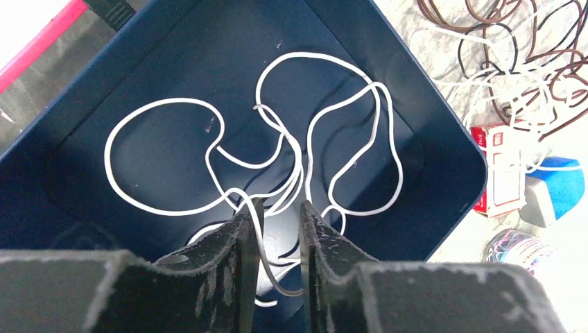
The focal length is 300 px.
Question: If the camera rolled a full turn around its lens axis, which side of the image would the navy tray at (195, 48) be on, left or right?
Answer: left

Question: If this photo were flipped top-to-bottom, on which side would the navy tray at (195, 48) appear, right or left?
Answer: left

